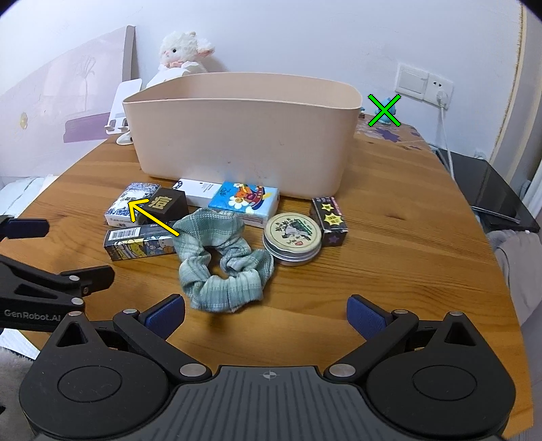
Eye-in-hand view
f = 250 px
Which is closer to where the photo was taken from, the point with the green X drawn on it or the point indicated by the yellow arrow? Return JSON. {"estimate": "point indicated by the yellow arrow"}
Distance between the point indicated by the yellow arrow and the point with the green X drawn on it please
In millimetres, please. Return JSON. {"estimate_mm": 601}
